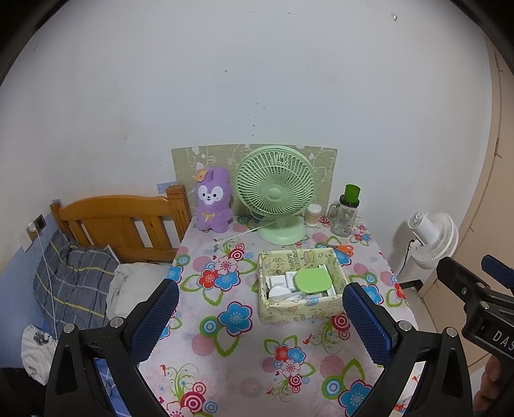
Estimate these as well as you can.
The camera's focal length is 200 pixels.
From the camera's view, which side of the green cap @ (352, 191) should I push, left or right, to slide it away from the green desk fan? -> Left
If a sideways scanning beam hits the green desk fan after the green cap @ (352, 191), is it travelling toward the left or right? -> Left
